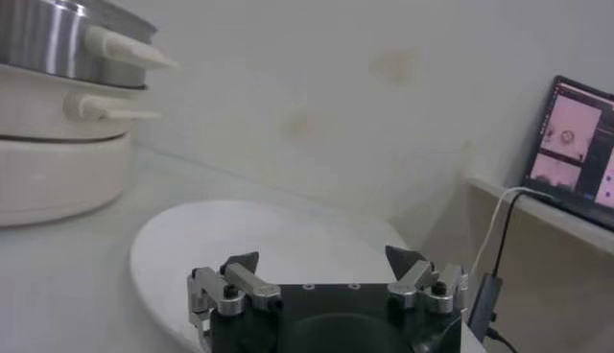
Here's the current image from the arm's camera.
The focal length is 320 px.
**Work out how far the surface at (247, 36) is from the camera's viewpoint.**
61.6 centimeters.

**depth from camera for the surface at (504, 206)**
56.8 centimeters.

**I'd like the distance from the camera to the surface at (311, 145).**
67.1 centimeters.

